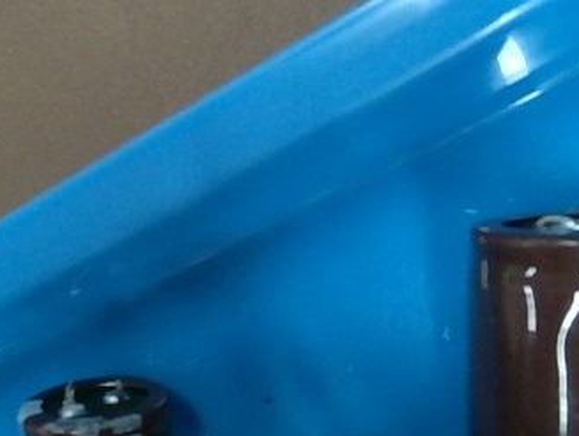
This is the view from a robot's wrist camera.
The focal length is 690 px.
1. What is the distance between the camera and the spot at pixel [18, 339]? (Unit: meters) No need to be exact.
About 0.14 meters from the camera.
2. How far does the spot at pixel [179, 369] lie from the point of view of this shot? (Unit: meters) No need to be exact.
The camera is 0.14 meters from the spot at pixel [179, 369].
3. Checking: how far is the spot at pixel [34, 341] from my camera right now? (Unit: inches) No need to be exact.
6 inches from the camera.
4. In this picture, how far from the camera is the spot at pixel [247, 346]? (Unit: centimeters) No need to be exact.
Roughly 14 centimeters from the viewpoint.
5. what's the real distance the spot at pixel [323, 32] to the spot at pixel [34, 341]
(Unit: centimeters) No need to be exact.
Approximately 9 centimeters.
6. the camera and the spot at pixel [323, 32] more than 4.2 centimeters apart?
yep
